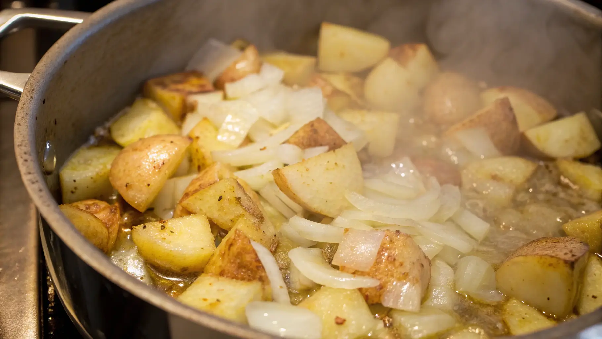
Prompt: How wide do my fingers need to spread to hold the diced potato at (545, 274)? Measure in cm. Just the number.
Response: 3.4

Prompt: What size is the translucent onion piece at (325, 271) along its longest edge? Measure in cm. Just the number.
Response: 3.9

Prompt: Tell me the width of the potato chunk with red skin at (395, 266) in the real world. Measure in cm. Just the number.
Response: 3.0

